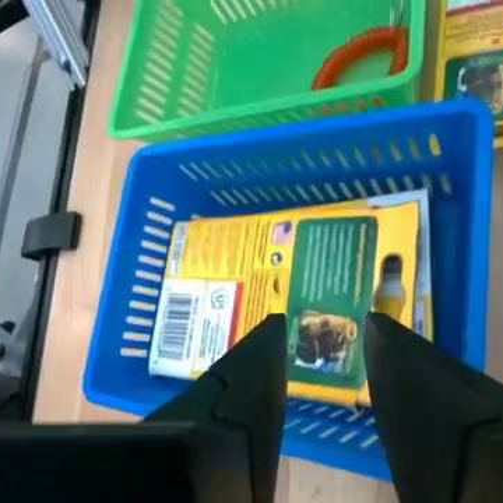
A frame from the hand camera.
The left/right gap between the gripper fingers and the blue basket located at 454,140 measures five centimetres right.
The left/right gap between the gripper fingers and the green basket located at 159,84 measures eight centimetres left.
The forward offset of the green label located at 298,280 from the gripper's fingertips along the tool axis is six centimetres.
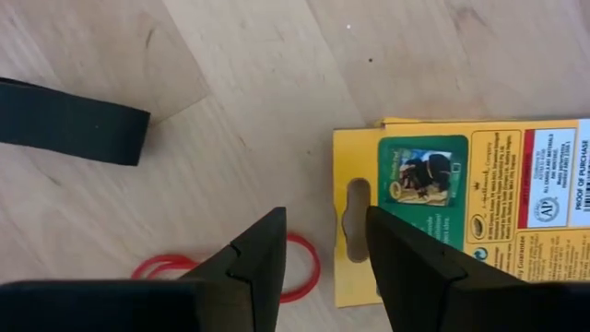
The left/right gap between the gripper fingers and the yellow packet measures five centimetres right.
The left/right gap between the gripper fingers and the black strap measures nine centimetres left.
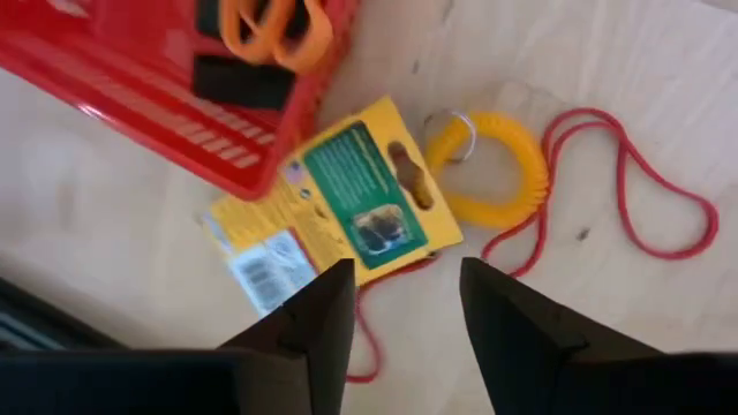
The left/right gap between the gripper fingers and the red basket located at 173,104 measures nine centimetres left.
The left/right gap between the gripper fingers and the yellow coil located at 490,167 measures four centimetres right.
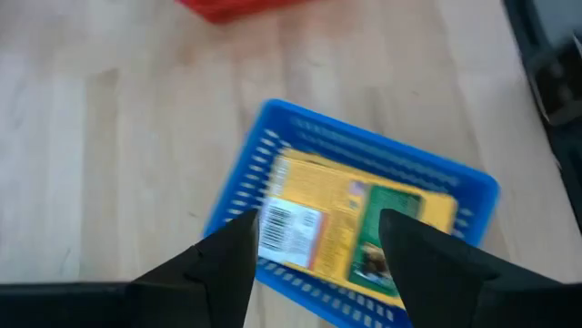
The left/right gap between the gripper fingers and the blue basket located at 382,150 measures five centimetres right.
